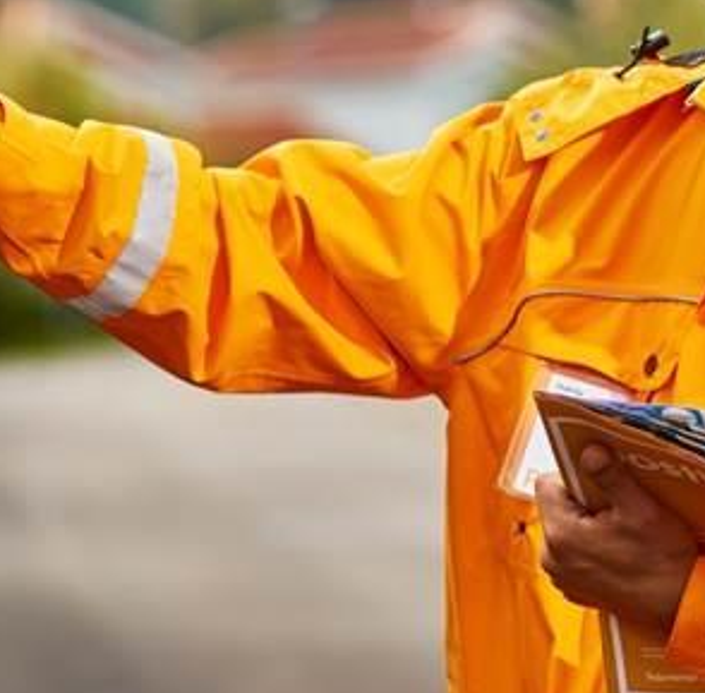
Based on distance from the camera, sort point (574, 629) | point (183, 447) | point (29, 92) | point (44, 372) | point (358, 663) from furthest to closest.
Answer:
point (29, 92) > point (44, 372) > point (183, 447) > point (358, 663) > point (574, 629)

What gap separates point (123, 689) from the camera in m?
15.2

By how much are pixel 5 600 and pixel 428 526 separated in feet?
16.8

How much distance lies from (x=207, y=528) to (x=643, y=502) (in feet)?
66.0

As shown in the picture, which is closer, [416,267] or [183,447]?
[416,267]

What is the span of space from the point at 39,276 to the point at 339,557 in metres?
17.4

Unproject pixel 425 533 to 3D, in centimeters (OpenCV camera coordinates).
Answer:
(46, 118, 2281)

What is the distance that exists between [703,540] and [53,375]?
49.0 meters

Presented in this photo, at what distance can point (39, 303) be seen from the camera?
65.0 m

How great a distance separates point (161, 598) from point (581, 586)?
15484 mm

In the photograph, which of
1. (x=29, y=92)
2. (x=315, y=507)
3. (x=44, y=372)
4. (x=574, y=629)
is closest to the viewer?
(x=574, y=629)

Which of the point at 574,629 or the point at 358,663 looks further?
the point at 358,663

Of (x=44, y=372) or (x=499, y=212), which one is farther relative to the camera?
(x=44, y=372)

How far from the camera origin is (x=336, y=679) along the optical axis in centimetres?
1536

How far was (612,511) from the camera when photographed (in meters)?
3.42

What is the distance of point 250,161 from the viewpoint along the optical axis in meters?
3.98

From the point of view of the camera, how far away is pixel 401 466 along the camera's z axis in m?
29.9

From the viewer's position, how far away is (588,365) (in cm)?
373

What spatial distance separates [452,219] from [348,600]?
14840 millimetres

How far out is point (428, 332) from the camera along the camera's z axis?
3.88 m

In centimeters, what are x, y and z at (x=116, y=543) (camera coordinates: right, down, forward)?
(-146, 121, 2239)

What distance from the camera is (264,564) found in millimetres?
20863

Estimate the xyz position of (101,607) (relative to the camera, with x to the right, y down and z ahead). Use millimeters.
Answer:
(-1277, 1332, 18524)
